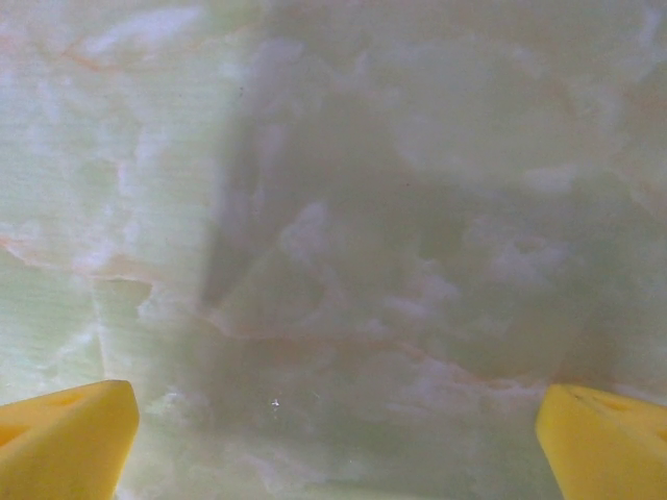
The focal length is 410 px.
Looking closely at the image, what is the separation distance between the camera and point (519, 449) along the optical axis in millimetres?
94

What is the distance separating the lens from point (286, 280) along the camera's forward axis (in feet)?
0.321

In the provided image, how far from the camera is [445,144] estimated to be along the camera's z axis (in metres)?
0.091

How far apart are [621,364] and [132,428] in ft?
0.365

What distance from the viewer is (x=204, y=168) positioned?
9.8 centimetres

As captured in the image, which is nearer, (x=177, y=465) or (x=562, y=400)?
(x=562, y=400)

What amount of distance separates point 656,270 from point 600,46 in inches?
1.94

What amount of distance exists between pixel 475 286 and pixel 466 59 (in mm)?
50

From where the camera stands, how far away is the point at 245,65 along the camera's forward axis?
3.73 inches

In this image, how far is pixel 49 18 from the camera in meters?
0.099

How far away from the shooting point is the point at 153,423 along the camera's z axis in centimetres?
10.5

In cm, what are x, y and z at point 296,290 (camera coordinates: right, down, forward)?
(-0.9, 1.0, 9.8)

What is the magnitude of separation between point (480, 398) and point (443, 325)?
0.019 meters

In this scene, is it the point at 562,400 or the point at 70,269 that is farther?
the point at 70,269

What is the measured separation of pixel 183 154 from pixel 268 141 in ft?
0.069

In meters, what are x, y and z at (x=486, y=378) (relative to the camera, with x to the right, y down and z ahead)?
(0.035, 0.030, 0.094)

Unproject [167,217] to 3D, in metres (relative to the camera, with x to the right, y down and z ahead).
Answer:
(-0.041, -0.008, 0.100)

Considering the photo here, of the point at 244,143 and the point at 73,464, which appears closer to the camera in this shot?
the point at 73,464

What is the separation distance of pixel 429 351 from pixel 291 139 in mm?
59

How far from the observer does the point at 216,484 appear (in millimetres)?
105

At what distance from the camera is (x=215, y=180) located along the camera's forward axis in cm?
9.8
